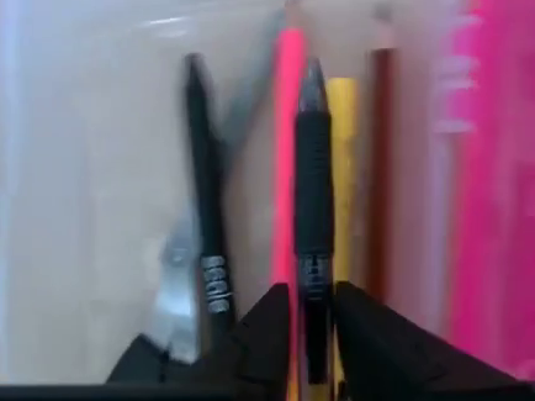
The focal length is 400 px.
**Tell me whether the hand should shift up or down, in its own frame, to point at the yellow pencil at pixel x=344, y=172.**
Move up.

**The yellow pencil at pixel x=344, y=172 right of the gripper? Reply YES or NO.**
YES

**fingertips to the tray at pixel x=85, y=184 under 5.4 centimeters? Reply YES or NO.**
NO

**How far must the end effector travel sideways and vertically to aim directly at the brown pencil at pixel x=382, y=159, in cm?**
You'd go 2.3 centimeters right and 3.3 centimeters up.

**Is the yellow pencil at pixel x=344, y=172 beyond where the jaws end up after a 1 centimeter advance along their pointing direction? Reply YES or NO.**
YES

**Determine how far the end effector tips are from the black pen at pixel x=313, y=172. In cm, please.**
Approximately 3.5 centimeters.

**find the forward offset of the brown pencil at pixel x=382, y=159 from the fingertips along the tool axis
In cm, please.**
I'd say 2.2 centimeters.

